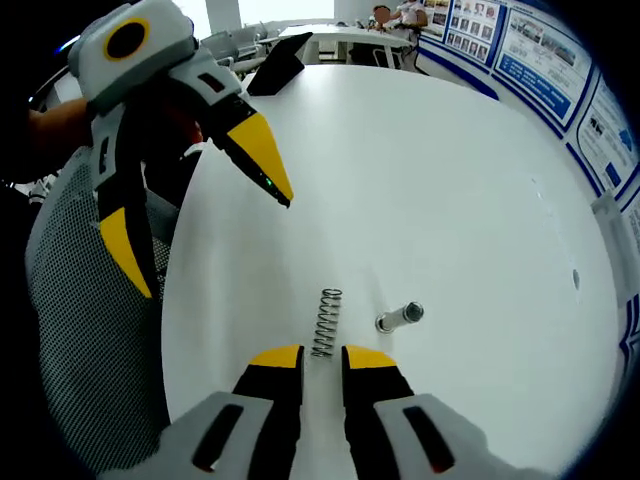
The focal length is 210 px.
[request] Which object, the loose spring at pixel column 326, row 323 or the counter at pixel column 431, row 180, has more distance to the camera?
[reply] The counter.
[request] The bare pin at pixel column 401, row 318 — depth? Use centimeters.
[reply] 10.3 cm.
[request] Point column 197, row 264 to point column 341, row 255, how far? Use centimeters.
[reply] 13.4 cm.
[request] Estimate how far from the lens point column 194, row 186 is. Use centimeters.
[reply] 21.9 cm.
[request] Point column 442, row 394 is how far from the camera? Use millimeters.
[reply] 120 mm.
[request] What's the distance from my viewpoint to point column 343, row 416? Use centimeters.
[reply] 11.8 cm.
